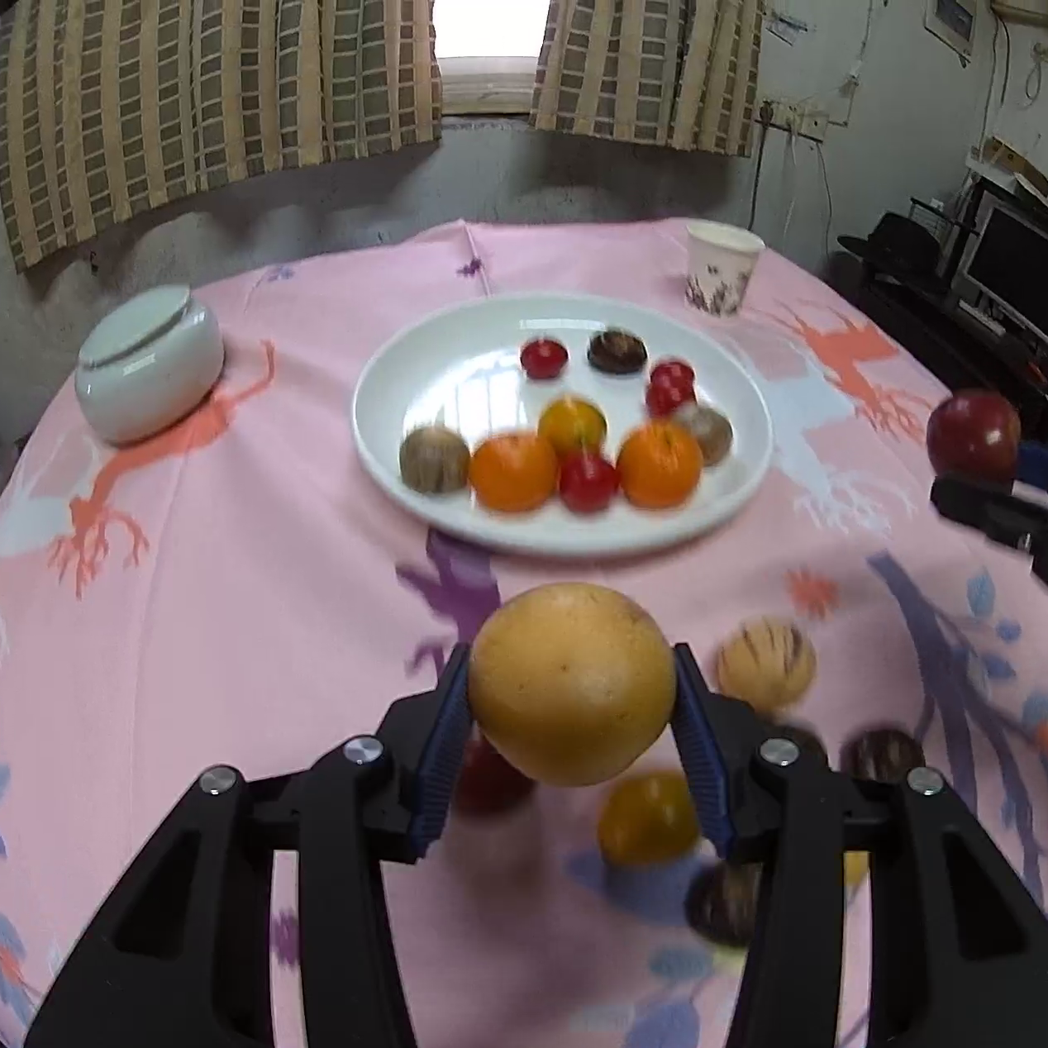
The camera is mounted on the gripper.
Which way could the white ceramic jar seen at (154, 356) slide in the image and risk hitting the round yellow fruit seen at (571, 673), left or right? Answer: Right.
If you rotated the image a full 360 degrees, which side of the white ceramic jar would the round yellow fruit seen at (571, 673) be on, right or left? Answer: Right.
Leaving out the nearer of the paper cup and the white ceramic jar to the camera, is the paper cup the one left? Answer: Yes.
